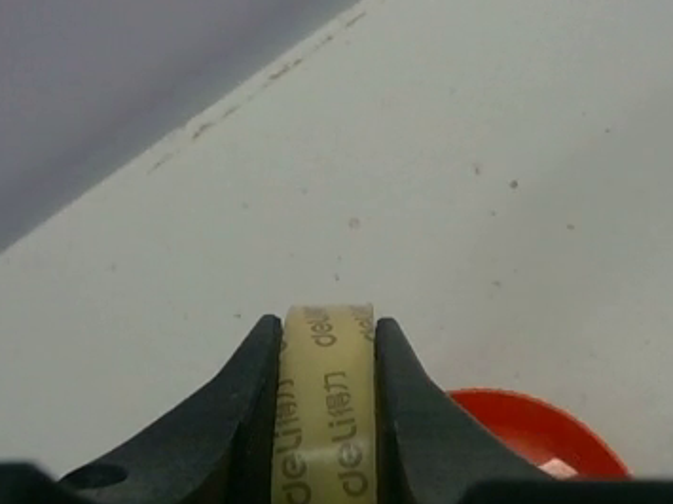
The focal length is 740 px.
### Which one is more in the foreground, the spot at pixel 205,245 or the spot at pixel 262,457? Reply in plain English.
It's the spot at pixel 262,457.

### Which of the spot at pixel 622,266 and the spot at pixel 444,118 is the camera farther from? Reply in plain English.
The spot at pixel 444,118, I'd say.

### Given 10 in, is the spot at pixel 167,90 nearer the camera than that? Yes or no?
no

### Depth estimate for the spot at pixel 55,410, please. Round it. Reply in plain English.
The camera is 20 in from the spot at pixel 55,410.

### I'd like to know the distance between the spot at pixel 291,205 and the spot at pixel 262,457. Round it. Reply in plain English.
Roughly 16 in.

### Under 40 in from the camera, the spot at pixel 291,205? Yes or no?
yes

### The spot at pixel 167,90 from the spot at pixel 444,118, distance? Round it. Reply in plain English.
Approximately 9 in.

